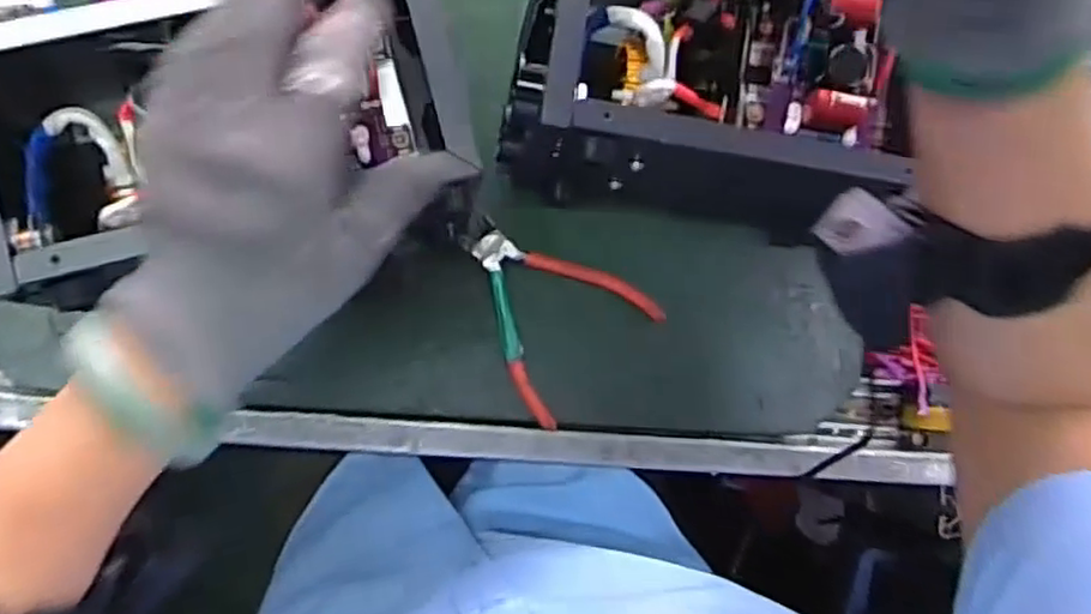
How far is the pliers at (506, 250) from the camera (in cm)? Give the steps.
Opposite edges: (474, 213), (553, 430)
Physical size across the view ≈ 15.5 cm
Size in pixels = √((553 − 474)² + (430 − 213)²) = 231 px
Focal length ≈ 790 px
Distance from the camera = focal length × physical size ÷ size in pixels = 790 × 15.5 ÷ 231 = 53.0 cm
